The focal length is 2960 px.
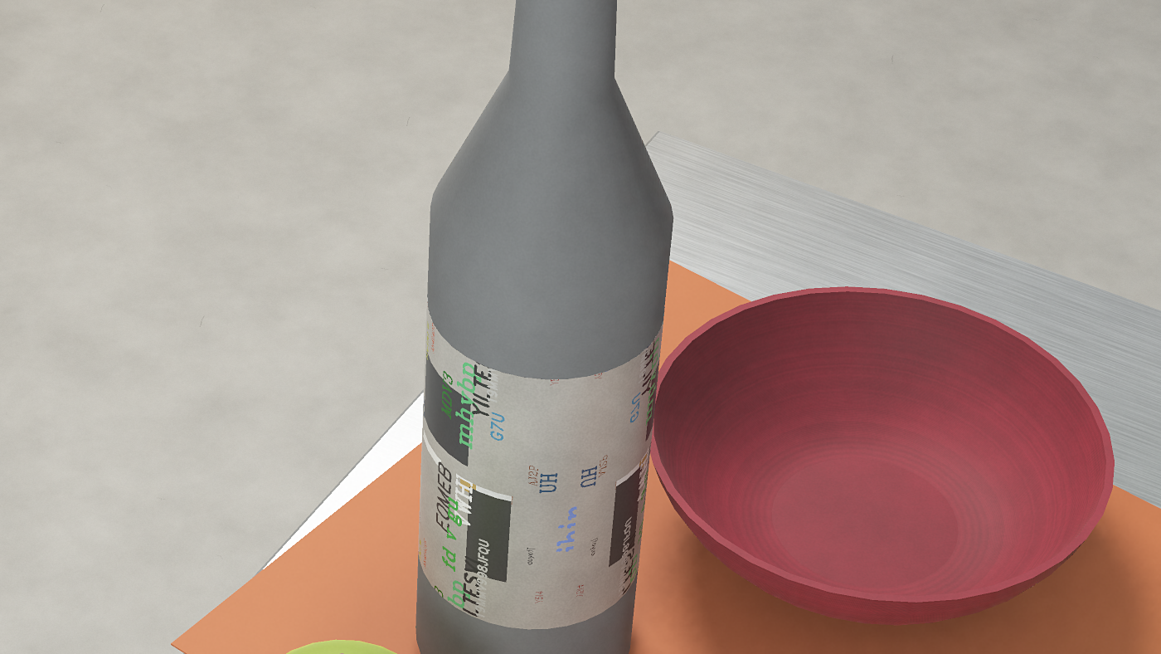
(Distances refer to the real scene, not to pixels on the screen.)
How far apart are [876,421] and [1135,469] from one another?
10.1 cm

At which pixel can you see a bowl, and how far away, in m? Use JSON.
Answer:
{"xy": [879, 453], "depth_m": 1.118}

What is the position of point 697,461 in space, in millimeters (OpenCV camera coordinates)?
(43, 49, 1088)

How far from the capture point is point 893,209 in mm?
2271

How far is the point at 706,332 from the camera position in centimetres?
110.1

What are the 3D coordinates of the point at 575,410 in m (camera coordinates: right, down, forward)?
(-0.002, 0.026, 0.926)

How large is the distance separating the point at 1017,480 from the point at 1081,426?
3.3 centimetres

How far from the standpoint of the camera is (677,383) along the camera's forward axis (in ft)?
3.576

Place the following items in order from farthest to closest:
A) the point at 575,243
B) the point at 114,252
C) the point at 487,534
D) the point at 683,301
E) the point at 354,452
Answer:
the point at 114,252
the point at 354,452
the point at 683,301
the point at 487,534
the point at 575,243

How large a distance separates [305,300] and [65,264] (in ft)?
0.590

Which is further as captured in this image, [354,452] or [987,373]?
[354,452]

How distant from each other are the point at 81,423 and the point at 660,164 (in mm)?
866

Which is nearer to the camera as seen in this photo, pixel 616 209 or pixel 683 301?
pixel 616 209

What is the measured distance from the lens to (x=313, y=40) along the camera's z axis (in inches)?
94.48

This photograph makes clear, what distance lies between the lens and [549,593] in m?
0.976

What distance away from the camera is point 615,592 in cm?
99.4

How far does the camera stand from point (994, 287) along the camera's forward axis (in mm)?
1208

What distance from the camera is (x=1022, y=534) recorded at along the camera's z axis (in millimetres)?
1076
